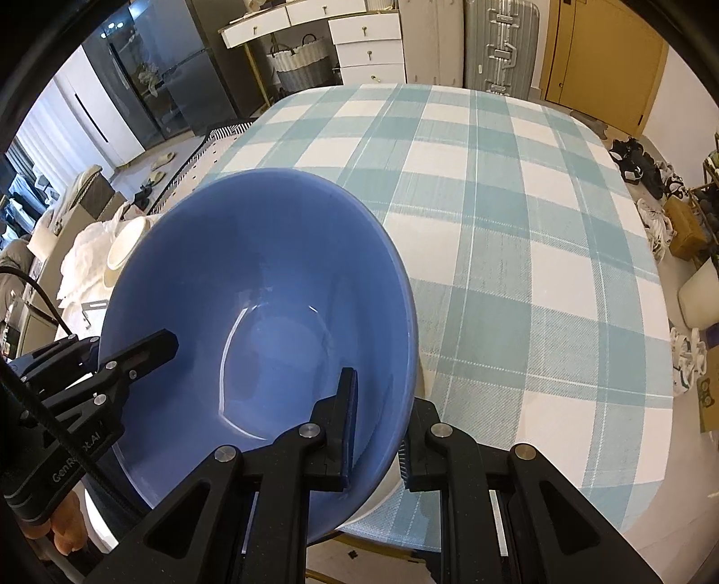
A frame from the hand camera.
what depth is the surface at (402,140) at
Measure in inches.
13.8 in from the camera.

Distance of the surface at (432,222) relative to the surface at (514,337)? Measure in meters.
Roughly 0.146 m in a straight line.

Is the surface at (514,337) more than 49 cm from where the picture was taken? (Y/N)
N

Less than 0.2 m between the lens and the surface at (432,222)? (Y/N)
N

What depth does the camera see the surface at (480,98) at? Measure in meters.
0.405 m or so.

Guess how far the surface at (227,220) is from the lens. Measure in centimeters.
Its depth is about 15.1 cm.

